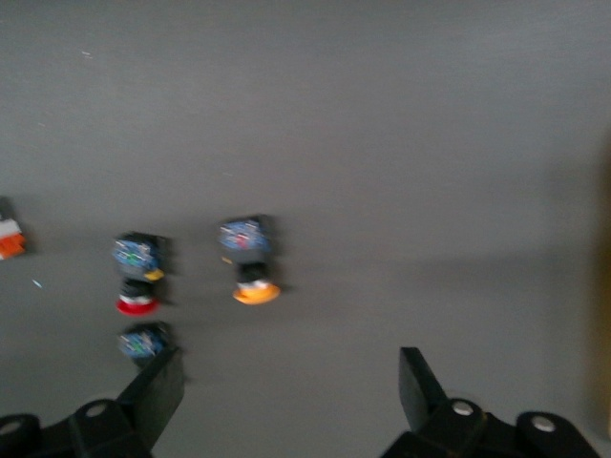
Q1. Guess how far the loose yellow-capped button at (x=250, y=262) is from the lens. Give it in cm. Round it.
A1. 34 cm.

Q2. Identify the one closer to the camera: pixel (x=537, y=413) or pixel (x=242, y=62).
A2. Pixel (x=537, y=413).

Q3. Say the depth of pixel (x=504, y=426). Give it in cm. Round it.
A3. 10 cm.

Q4. Give me the range from the camera to pixel (x=101, y=386). Give it in cm. Round it.
A4. 44 cm.

